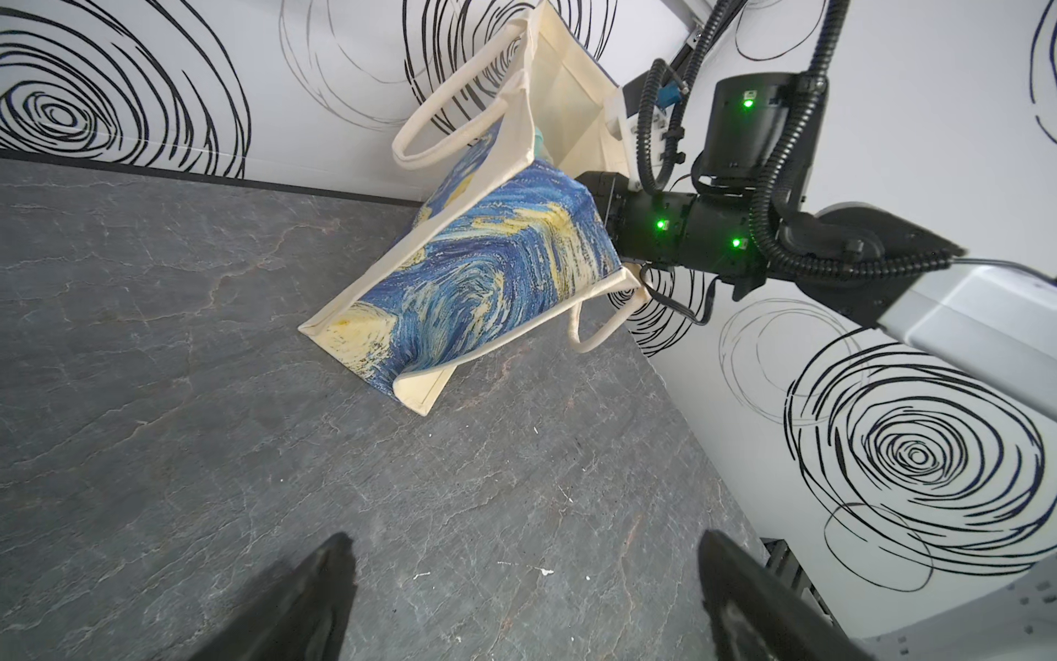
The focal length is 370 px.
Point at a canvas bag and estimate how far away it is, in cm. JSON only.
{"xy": [552, 63], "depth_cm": 45.3}
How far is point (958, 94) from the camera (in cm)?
45.2
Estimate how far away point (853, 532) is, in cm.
57.4
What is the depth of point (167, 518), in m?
0.264
